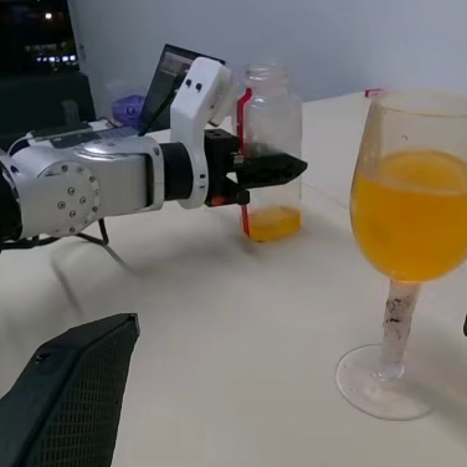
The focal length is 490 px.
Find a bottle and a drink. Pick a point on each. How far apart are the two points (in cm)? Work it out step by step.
Bottle: at (272, 119), depth ≈ 41.2 cm
Drink: at (421, 210), depth ≈ 21.6 cm
Offset in the image plane ≈ 12.0 cm
Depth offset = 41.2 - 21.6 = 19.6 cm
Total distance = √(offset in the image plane² + depth offset²) = √(12.0² + 19.6²) = 23.0 cm
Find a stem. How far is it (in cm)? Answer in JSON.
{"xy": [401, 301], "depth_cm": 26.3}
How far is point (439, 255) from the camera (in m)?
0.225
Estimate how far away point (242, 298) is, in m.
0.387
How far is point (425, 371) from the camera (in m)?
0.317
